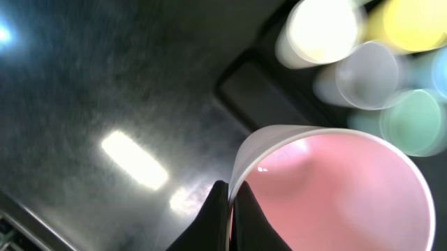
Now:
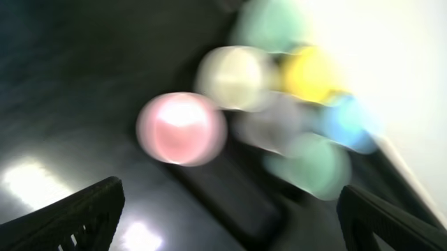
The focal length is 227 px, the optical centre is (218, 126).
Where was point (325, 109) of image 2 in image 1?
[439, 59]
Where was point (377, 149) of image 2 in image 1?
out of view
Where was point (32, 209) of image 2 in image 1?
[142, 154]
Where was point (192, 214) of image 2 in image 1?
hidden
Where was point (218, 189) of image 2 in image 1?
hidden
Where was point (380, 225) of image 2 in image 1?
on the gripper
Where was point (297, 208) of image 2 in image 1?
hidden
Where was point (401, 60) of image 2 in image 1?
out of view
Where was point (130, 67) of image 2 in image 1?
[213, 28]
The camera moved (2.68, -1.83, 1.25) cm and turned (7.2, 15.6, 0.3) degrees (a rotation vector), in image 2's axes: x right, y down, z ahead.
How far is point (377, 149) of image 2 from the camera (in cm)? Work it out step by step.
Match in image 1: out of view, so can't triangulate
Depth by eye ≈ 39.5 cm
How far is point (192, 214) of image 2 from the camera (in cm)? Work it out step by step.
Match in image 1: hidden, so can't triangulate
Depth by eye ≈ 32.7 cm
